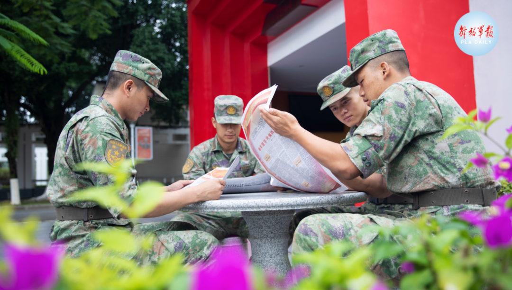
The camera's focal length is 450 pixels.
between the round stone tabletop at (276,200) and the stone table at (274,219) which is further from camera The stone table
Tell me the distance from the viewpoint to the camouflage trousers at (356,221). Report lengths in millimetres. 1605 mm
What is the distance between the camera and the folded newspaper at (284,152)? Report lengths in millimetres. 1824 mm
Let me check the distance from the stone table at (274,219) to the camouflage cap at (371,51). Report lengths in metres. 0.866 m
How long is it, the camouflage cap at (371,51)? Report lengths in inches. 11.4 in
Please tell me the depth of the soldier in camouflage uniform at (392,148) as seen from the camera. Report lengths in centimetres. 160.2 cm
